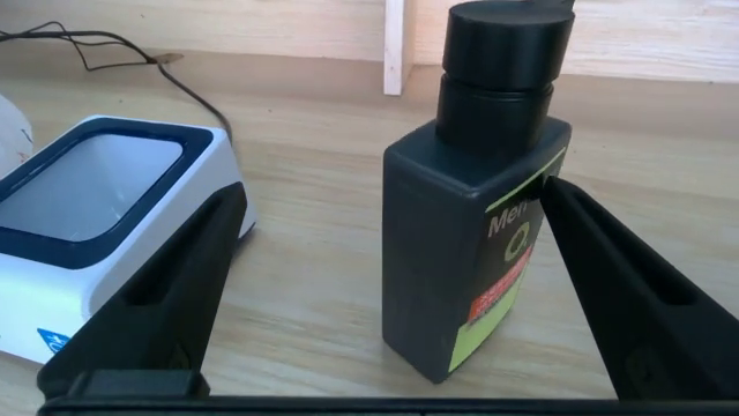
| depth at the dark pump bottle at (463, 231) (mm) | 106 |
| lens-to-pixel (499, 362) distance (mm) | 178 |
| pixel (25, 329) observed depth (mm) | 152 |
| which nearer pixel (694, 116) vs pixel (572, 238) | pixel (572, 238) |
